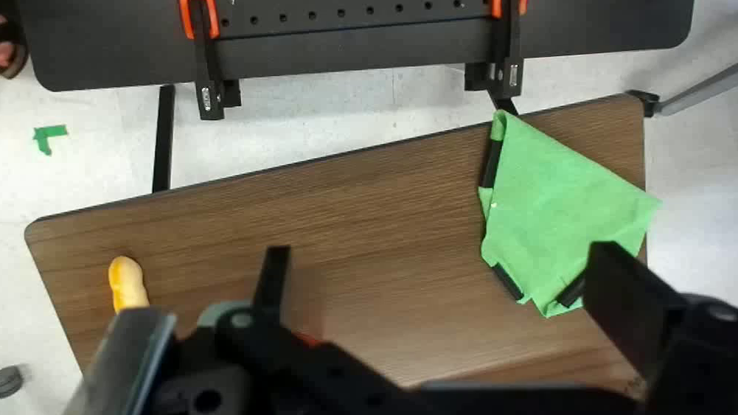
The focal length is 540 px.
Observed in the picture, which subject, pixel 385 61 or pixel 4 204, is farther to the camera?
pixel 4 204

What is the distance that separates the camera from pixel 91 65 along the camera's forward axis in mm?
486

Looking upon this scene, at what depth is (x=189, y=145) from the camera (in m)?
1.21

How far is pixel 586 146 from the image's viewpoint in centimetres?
54.2

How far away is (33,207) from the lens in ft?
4.02

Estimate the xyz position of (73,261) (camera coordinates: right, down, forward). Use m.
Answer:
(-0.306, 0.056, 0.551)

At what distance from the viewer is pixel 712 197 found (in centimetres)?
131.4

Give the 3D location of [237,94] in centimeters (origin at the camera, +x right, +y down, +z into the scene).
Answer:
(-13.1, -11.2, 53.3)

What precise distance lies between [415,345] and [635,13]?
1.305 ft

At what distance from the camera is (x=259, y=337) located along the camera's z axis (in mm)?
107

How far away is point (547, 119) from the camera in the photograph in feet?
1.74

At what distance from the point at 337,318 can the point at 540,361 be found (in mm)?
238

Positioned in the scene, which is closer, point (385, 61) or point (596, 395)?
point (596, 395)

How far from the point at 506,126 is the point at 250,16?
0.26 m

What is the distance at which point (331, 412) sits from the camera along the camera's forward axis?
8.2 cm

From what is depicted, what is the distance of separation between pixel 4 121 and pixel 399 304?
1.06m

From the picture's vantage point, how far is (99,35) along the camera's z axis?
477 millimetres

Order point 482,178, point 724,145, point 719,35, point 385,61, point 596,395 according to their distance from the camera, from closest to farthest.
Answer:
point 596,395, point 385,61, point 482,178, point 719,35, point 724,145

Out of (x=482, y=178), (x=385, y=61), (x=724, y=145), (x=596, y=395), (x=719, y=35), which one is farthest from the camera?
(x=724, y=145)

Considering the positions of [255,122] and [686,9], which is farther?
[255,122]

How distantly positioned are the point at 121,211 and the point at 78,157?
2.592 feet

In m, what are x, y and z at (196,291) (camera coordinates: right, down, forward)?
(-0.184, 0.089, 0.570)

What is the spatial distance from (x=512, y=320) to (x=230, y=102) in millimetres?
381
